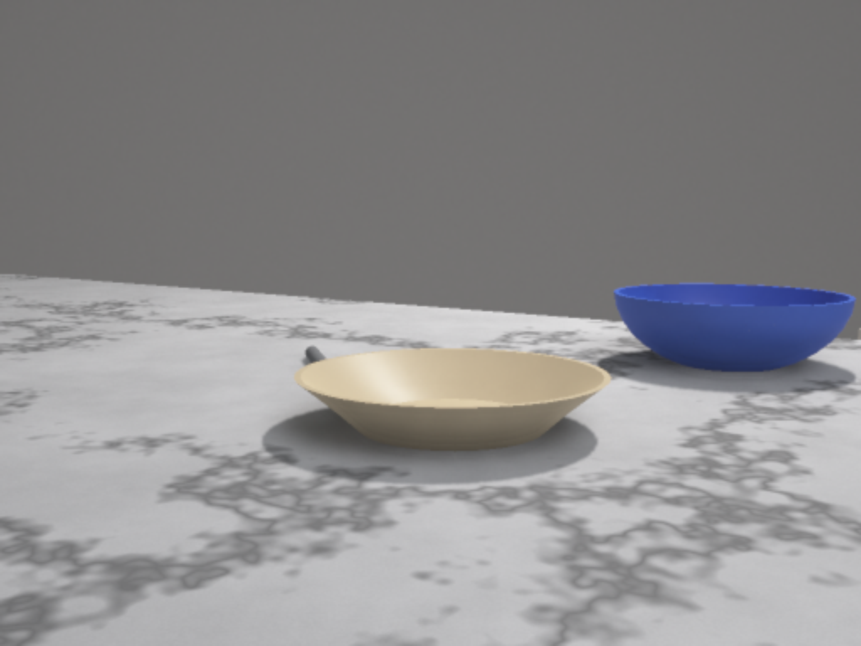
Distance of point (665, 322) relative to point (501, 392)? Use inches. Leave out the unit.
5.3
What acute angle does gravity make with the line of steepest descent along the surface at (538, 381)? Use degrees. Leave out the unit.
50
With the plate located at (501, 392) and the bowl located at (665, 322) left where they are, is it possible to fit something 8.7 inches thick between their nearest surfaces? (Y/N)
N
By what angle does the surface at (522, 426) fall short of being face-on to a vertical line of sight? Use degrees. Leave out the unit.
41
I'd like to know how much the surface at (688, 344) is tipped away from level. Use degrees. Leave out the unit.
48
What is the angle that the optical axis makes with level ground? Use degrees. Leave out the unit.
7
